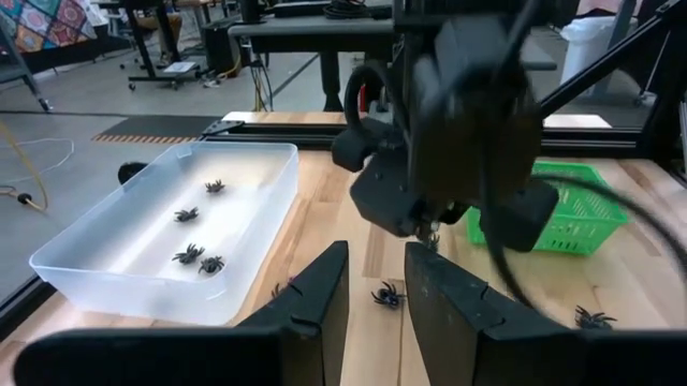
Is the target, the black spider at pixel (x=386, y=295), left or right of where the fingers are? right
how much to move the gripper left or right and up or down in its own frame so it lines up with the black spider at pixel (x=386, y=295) 0.028 m right, 0.147 m down
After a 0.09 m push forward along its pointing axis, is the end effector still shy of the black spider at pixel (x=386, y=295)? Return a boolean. true
